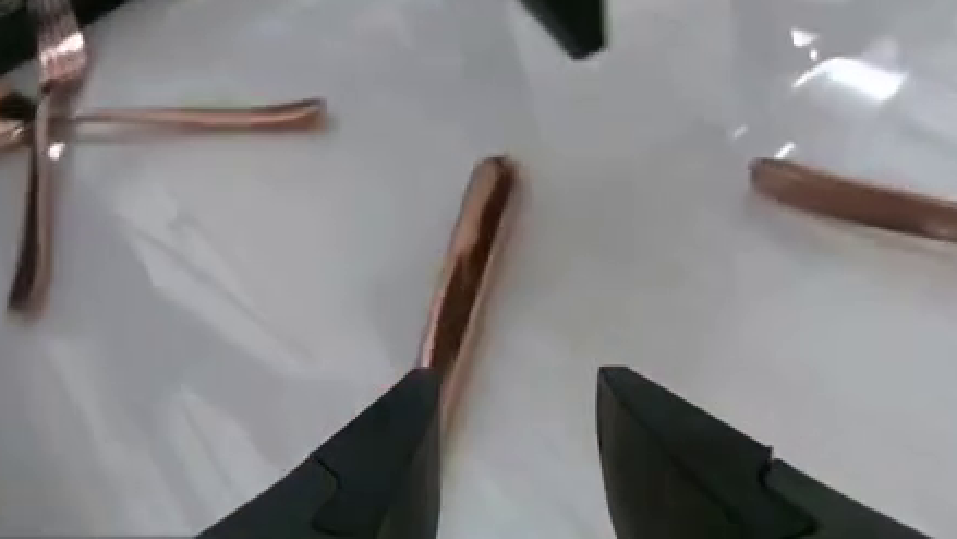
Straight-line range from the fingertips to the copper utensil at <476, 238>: 10.8cm.
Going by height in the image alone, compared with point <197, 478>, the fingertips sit higher.
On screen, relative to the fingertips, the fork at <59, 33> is higher.
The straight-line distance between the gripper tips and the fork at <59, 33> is 35.8cm.
